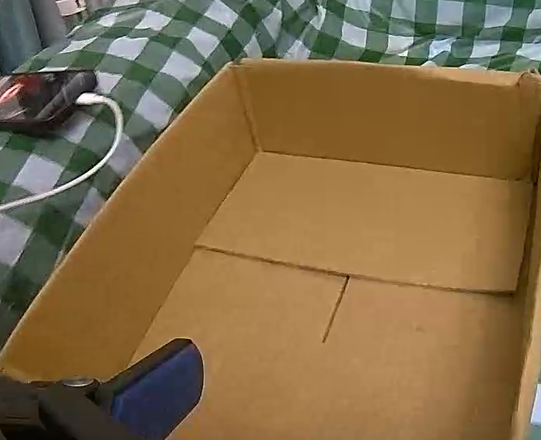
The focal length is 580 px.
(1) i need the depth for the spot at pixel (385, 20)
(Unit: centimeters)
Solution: 68
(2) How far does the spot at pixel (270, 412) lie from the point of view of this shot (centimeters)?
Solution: 35
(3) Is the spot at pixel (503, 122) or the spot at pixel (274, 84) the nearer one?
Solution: spot at pixel (503, 122)
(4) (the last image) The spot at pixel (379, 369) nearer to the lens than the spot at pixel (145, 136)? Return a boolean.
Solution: true
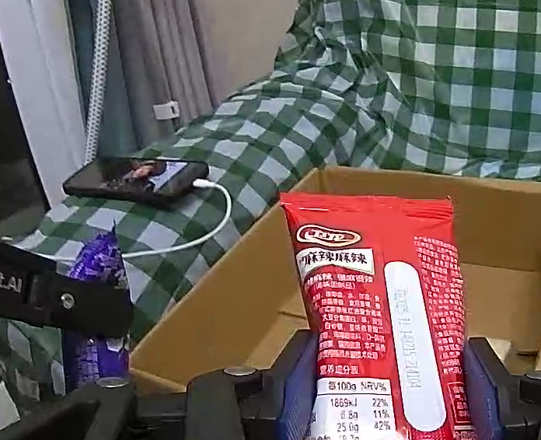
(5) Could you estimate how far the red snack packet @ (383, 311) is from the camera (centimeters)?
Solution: 14
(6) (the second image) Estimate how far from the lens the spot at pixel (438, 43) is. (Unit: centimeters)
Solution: 78
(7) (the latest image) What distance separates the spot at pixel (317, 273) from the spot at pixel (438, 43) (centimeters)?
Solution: 72
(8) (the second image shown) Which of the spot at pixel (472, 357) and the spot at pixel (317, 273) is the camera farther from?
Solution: spot at pixel (317, 273)
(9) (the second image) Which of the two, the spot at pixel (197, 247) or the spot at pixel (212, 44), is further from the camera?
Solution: spot at pixel (212, 44)
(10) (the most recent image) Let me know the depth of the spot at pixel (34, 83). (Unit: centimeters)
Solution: 117
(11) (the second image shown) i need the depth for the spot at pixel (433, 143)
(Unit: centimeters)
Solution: 81
